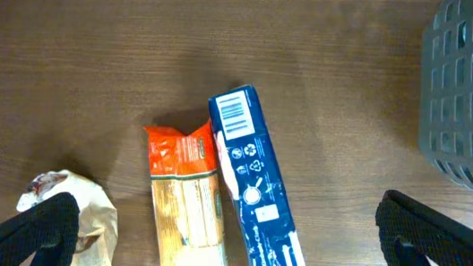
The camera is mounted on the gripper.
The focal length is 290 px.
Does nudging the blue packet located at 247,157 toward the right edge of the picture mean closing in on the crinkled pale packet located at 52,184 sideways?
no
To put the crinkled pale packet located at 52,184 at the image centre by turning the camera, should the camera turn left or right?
left
